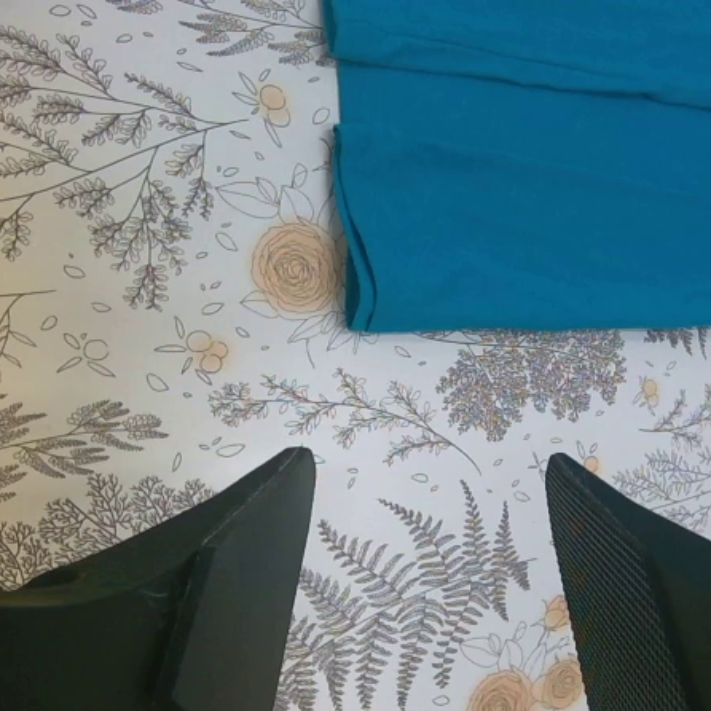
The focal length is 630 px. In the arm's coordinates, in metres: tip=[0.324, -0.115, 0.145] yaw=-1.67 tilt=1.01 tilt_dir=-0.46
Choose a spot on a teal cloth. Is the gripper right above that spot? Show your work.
Teal cloth: at (590, 163)
Spot straight below the gripper: (278, 440)
Offset right in the image ≈ 0.164 m
Offset up in the image ≈ 0.147 m
Image right, in the arm's axes = (cos(yaw), sin(yaw)) = (cos(-1.67), sin(-1.67)) = (-0.099, -0.995)
Image up, in the arm's axes = (-sin(yaw), cos(yaw)) = (0.995, -0.099)
Move = offset right × image right + offset up × image up = 0.164 × (-0.099, -0.995) + 0.147 × (0.995, -0.099) = (0.130, -0.178) m
Goal = tip + move = (0.324, -0.115) + (0.130, -0.178) = (0.454, -0.293) m
Distance to move = √(0.130² + (-0.178)²) = 0.220 m
Lined up (within 0.02 m)? 0.220 ≥ 0.02, so no
